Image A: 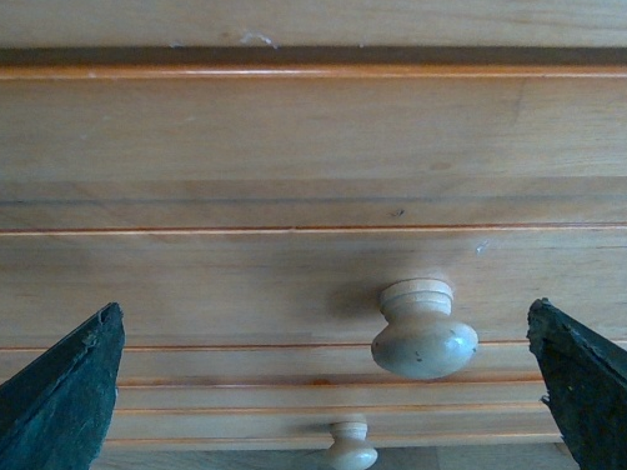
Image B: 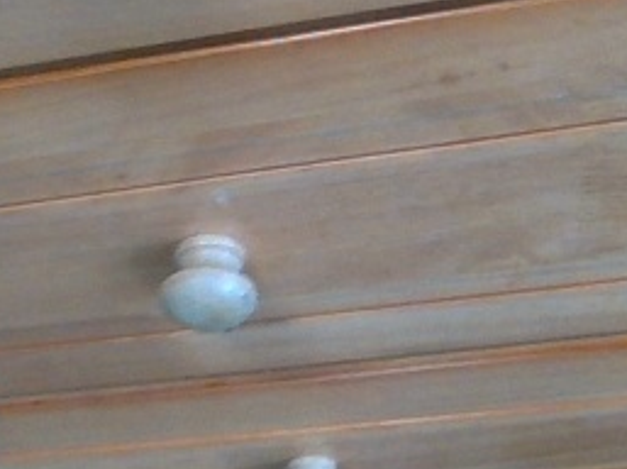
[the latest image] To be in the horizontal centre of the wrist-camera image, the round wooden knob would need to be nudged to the right.
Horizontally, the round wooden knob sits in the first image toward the right.
